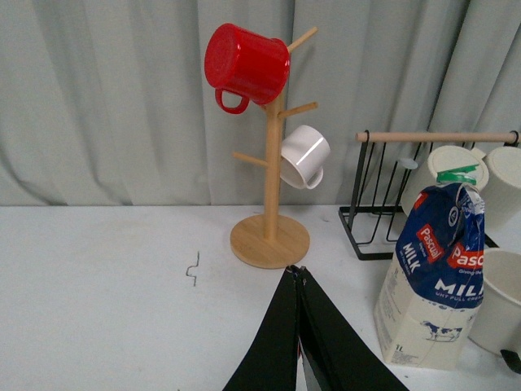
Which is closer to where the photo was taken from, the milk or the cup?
the milk
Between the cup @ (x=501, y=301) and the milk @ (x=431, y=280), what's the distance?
4.7in
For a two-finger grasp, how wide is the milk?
3.5in
